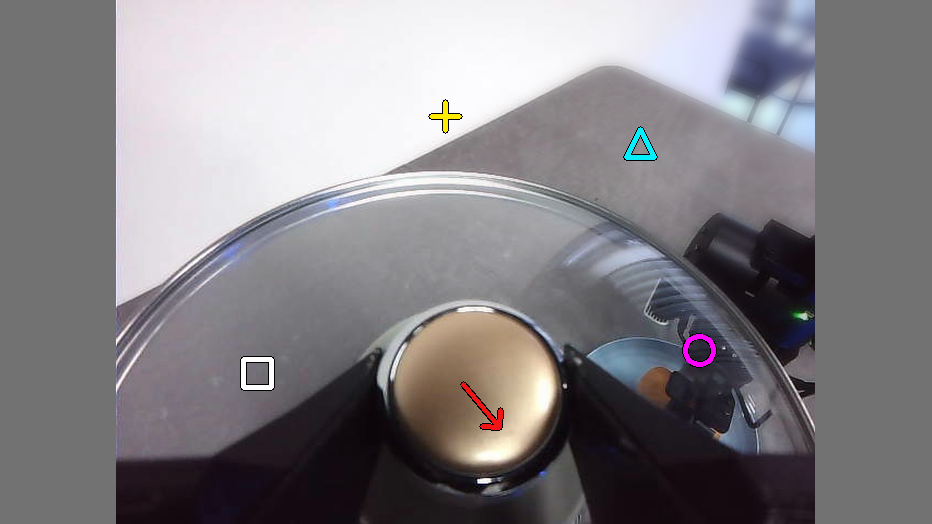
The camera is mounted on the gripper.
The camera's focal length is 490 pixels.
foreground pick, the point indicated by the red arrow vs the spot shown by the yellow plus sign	point indicated by the red arrow
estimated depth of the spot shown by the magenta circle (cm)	19.0
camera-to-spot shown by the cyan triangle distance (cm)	90.6
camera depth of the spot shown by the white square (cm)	17.0
